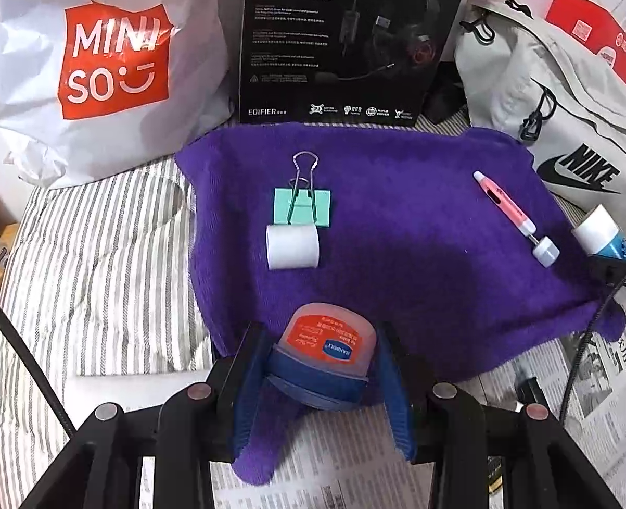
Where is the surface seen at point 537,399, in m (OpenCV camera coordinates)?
(0.153, 0.101, 0.162)

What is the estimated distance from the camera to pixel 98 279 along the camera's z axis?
19.4cm

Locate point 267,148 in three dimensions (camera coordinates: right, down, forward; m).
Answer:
(-0.038, -0.087, 0.253)

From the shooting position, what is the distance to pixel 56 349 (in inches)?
6.24

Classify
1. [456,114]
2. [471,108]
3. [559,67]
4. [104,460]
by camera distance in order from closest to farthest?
1. [104,460]
2. [559,67]
3. [471,108]
4. [456,114]

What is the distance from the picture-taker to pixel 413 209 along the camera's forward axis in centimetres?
26.5

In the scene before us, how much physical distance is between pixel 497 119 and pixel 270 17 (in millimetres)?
270

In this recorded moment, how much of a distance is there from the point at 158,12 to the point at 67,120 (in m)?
0.108

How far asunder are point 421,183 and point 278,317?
0.189 m

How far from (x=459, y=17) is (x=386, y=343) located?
42.9cm

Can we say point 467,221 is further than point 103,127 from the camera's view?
Yes

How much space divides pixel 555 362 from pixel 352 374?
21.9 centimetres

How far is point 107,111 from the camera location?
0.180 m

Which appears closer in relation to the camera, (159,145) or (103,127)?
(103,127)

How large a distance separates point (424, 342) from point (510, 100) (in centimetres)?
28.3

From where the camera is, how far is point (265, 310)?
0.195 metres

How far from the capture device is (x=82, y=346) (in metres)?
0.165

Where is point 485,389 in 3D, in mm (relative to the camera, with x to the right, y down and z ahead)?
(119, 95, 184)

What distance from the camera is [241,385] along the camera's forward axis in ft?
0.265

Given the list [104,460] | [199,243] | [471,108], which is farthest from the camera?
[471,108]

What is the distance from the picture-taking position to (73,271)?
19.4cm

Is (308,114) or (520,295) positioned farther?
(308,114)

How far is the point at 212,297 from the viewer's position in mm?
161
